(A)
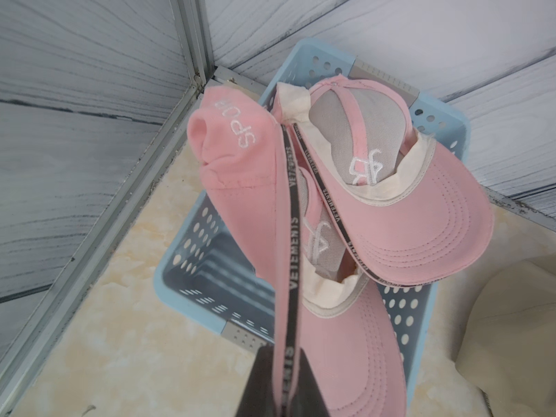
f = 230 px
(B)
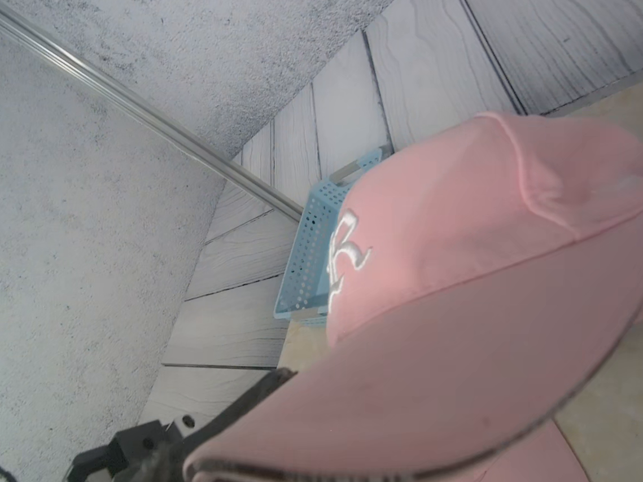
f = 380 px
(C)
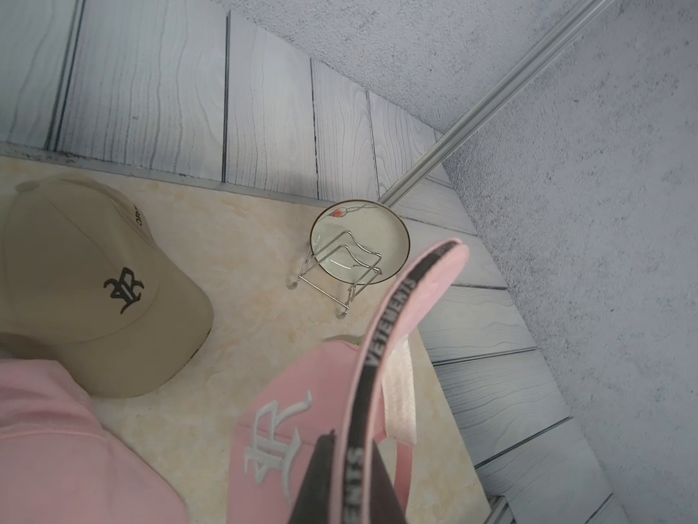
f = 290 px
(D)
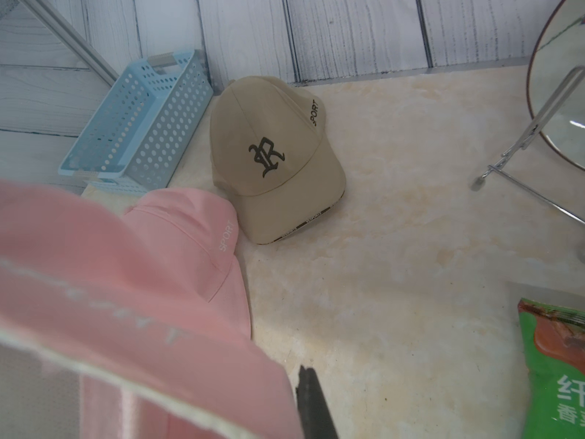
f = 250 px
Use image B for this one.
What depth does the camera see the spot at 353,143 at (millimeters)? 712 mm
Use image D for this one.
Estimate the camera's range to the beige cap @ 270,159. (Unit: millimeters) 328 mm
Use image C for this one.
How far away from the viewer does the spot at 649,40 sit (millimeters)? 500 mm
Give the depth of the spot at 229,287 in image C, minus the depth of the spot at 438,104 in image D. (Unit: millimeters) 101 mm
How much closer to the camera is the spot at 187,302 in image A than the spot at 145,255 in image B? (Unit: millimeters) 547 mm
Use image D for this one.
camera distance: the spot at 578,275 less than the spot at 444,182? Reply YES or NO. YES
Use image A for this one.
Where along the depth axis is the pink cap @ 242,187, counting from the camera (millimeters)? 143 mm
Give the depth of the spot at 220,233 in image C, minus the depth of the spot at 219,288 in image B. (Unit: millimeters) -317 mm
